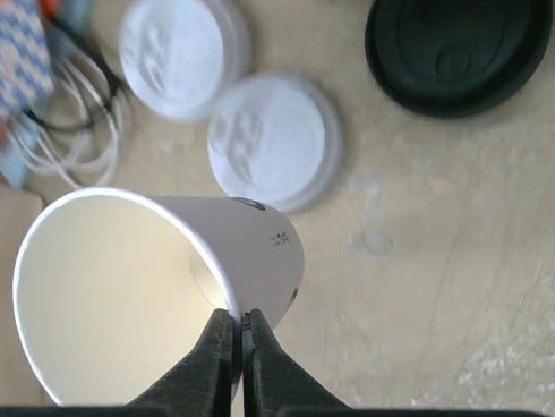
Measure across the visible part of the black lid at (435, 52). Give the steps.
Actual size ≈ 8.4 cm
Edge pixels: (366, 52), (543, 52)
Size in pixels = 543 - 366 = 177 px
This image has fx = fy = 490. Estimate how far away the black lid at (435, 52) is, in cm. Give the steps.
Depth = focal length * actual size / size in pixels = 490 * 8.4 / 177 = 23.3 cm
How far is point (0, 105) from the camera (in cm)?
41.8
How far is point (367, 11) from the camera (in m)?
0.287
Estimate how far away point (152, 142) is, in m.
0.385
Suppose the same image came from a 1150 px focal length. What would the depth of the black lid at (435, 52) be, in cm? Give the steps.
Depth = focal length * actual size / size in pixels = 1150 * 8.4 / 177 = 54.6 cm
